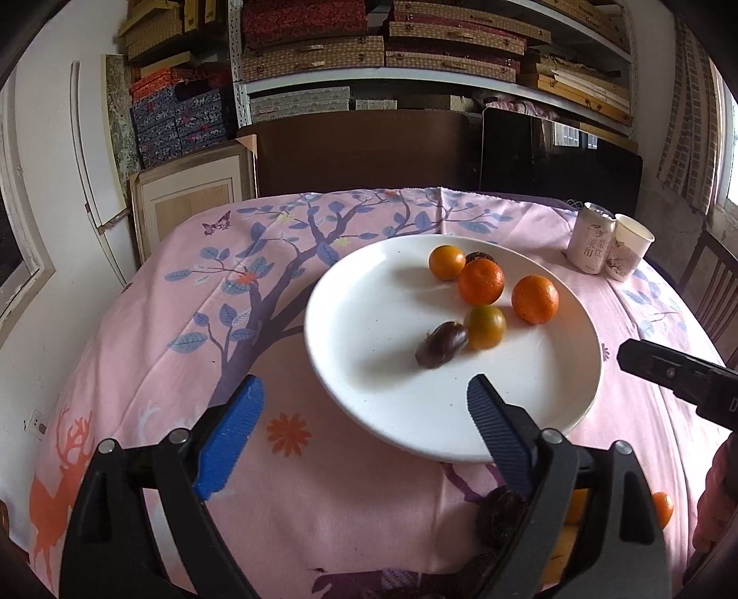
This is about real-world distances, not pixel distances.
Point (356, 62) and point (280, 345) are 104.1 cm apart.
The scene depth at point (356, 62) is 75.0 cm.
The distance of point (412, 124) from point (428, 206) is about 68.7 cm.
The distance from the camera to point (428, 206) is 43.6 cm.
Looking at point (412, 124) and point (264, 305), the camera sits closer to point (264, 305).
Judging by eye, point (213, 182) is 93.3 cm from the camera.
